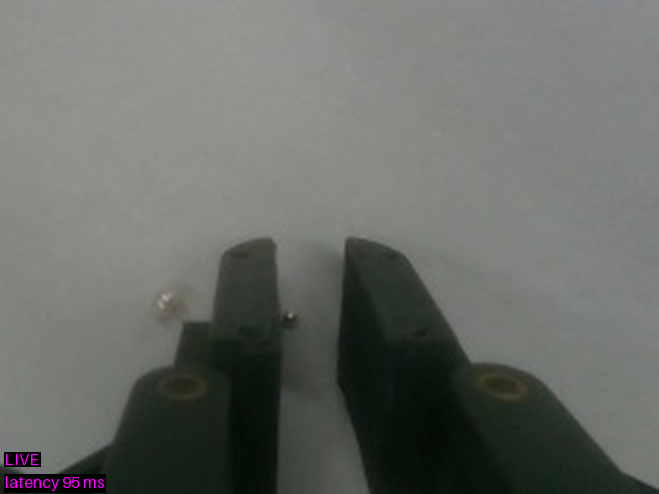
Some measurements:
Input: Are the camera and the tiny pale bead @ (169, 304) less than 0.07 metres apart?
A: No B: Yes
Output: A
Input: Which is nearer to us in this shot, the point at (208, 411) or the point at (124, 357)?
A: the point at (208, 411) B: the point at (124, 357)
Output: A
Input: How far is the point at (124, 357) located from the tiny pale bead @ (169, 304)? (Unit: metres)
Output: 0.013 metres
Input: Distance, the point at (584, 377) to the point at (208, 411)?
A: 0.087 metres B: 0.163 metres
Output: A
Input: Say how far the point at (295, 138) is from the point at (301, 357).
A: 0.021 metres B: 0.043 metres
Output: B
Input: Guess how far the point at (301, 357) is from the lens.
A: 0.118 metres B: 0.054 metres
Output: A
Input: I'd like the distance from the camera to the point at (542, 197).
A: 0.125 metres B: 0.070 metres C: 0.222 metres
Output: A
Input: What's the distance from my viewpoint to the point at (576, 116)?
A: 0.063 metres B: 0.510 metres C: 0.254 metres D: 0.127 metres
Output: D
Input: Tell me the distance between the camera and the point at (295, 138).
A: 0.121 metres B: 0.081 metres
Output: A
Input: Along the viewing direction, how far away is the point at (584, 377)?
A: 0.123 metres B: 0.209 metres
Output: A
